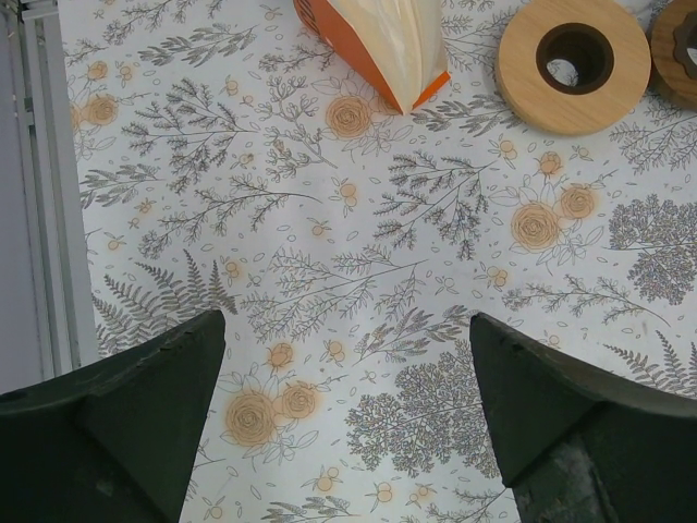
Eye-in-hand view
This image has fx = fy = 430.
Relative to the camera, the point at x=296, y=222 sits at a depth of 358 mm.
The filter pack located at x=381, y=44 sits 295 mm from the camera.
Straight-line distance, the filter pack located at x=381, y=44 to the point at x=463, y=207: 141 mm.
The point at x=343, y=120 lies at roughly 366 mm from the camera.
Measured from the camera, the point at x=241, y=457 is 339 mm away.
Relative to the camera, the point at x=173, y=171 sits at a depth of 368 mm.
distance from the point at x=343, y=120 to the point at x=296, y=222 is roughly 98 mm
